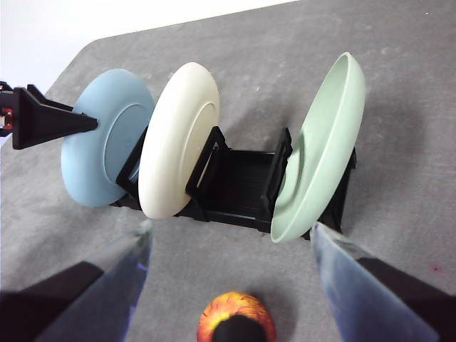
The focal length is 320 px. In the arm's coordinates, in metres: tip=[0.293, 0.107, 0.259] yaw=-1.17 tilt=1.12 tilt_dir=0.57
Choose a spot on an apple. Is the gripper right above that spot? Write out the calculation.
Apple: pixel (234, 302)
Spot straight below the gripper: below the image
Offset right in the image ≈ -0.062 m
Offset up in the image ≈ 0.038 m
Image right, in the arm's axes = (cos(yaw), sin(yaw)) = (cos(-1.17), sin(-1.17)) = (0.390, -0.921)
Image up, in the arm's axes = (-sin(yaw), cos(yaw)) = (0.921, 0.390)
Move = offset right × image right + offset up × image up = -0.062 × (0.390, -0.921) + 0.038 × (0.921, 0.390) = (0.011, 0.072) m
New position = tip + move = (0.293, 0.107) + (0.011, 0.072) = (0.304, 0.179) m
Distance to move = √(0.011² + 0.072²) = 0.073 m
Lined up (within 0.02 m)? 0.073 ≥ 0.02, so no
